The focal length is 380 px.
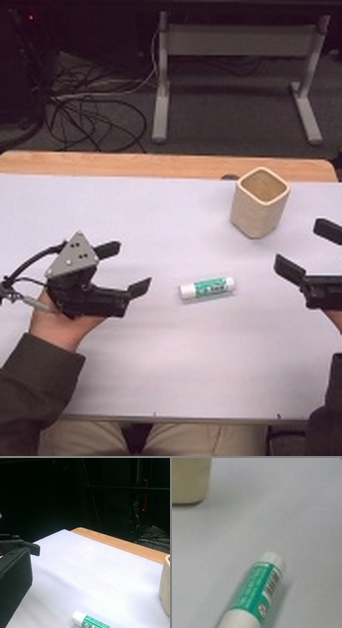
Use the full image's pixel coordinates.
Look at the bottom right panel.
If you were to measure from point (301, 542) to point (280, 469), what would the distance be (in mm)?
150

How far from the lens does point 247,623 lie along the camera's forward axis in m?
0.23

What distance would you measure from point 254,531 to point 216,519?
39 millimetres

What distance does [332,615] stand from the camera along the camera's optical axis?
285mm

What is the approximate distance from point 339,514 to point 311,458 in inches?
5.28

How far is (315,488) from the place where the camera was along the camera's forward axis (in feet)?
1.47

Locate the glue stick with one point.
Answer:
(249, 607)

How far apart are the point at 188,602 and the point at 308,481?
244mm

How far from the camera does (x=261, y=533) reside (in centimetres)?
35.8

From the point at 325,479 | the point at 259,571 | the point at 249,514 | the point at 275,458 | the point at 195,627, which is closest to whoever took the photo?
the point at 195,627

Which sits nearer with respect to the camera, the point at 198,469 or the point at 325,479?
the point at 198,469

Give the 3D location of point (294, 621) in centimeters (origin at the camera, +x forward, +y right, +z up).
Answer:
(27.3, 2.6, -5.6)

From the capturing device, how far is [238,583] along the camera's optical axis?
0.975ft

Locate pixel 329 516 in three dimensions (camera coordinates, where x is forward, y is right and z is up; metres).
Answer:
(0.401, 0.070, 0.026)

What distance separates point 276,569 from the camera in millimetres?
282

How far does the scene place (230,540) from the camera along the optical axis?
13.52 inches

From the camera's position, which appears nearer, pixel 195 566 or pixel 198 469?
pixel 195 566

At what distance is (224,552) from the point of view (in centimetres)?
32.8
